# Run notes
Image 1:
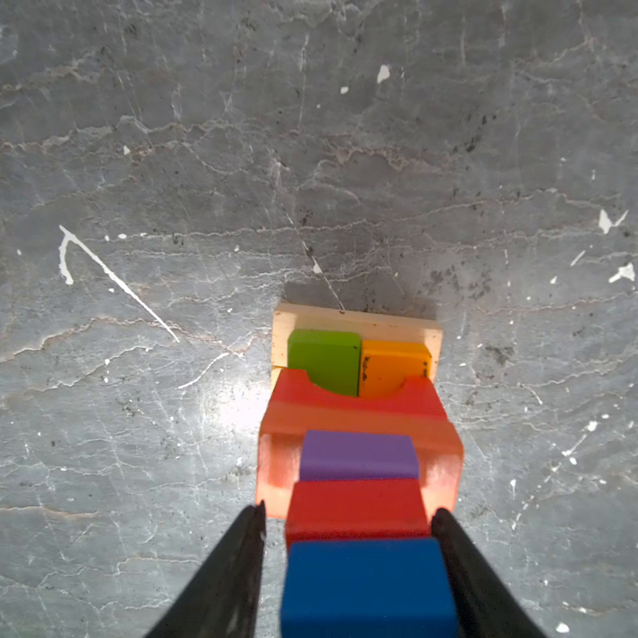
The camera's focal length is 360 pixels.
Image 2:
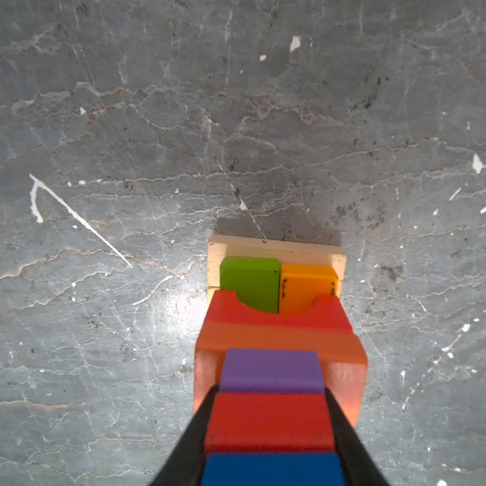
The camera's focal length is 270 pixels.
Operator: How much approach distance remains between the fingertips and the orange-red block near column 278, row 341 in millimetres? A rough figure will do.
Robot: 11mm
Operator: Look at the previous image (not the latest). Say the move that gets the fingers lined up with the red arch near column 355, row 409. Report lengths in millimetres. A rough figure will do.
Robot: 4mm to the right; 11mm up
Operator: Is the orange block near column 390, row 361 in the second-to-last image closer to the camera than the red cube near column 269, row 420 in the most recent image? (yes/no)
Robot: no
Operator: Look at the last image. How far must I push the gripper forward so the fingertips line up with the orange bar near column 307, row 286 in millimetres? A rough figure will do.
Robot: 49mm
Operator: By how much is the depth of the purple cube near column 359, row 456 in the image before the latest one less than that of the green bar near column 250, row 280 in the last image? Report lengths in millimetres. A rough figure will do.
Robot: 42mm
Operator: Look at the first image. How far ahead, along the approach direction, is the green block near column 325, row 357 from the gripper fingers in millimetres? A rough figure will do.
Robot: 60mm
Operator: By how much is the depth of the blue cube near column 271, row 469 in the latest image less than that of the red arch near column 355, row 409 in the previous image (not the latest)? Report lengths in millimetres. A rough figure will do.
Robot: 55mm
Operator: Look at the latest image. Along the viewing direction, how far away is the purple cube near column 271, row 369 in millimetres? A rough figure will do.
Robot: 82mm
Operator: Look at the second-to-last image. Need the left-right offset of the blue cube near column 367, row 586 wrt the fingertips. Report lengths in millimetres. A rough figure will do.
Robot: 5mm to the right
